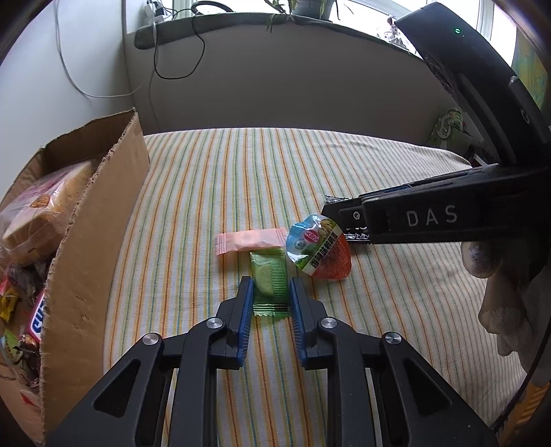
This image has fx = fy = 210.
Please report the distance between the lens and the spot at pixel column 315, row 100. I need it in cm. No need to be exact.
55 cm.
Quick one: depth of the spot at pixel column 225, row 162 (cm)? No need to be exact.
20 cm.
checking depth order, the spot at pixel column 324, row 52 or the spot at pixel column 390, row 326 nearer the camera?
The spot at pixel column 390, row 326.
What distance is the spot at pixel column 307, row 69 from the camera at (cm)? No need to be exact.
47 cm.
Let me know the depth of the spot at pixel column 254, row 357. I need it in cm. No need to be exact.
10 cm.
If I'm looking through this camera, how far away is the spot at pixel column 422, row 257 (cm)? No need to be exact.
15 cm.
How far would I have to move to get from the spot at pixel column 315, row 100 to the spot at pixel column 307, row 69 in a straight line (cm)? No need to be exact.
11 cm.
